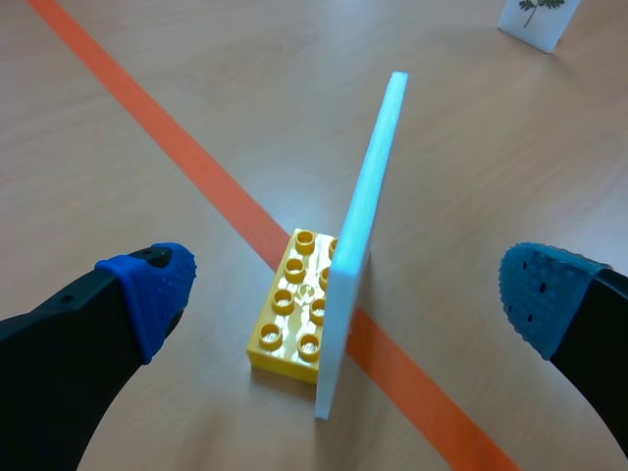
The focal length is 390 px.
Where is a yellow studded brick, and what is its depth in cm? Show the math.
Pixel: (288, 316)
Endpoints: (280, 375), (301, 230)
Span in the image = √((301 - 280)² + (375 - 230)²) = 147 px
Actual span ≈ 6.5 cm
Depth = focal length × actual span / span in the image = 390 × 6.5 / 147 = 17.2 cm
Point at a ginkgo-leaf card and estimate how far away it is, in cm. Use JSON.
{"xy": [365, 227], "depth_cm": 8.4}
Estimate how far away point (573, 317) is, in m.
0.09
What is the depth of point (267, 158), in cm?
23.4
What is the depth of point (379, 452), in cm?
14.9
